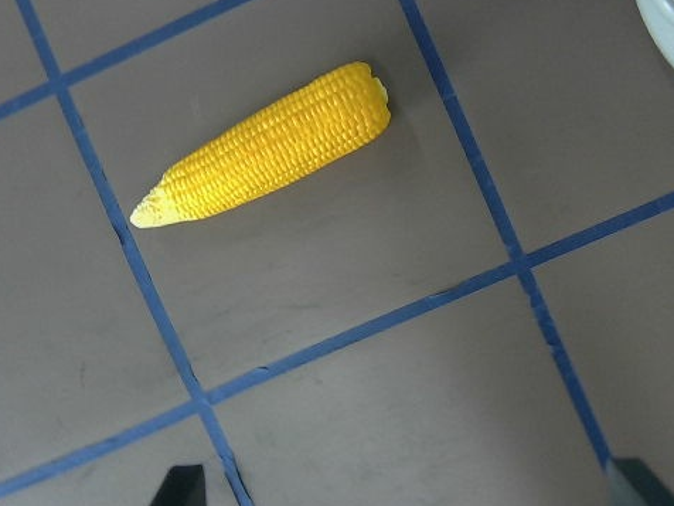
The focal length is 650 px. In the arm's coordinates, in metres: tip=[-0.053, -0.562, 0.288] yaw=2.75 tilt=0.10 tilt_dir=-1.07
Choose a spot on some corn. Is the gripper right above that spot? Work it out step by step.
Corn: pixel (322, 122)
Going straight down, the gripper lands at: (400, 307)
Error right in the picture ≈ -0.047 m
Error up in the picture ≈ 0.119 m
Picture right, in the arm's axes = (cos(yaw), sin(yaw)) = (cos(2.75), sin(2.75)) = (-0.924, 0.382)
Picture up, in the arm's axes = (-sin(yaw), cos(yaw)) = (-0.382, -0.924)
Move = error right × picture right + error up × picture up = -0.047 × (-0.924, 0.382) + 0.119 × (-0.382, -0.924) = (-0.002, -0.128) m
Target = tip + move = (-0.053, -0.562) + (-0.002, -0.128) = (-0.055, -0.690) m
Distance to move = √((-0.002)² + (-0.128)²) = 0.128 m
Lined up (within 0.02 m)? 0.128 ≥ 0.02, so no
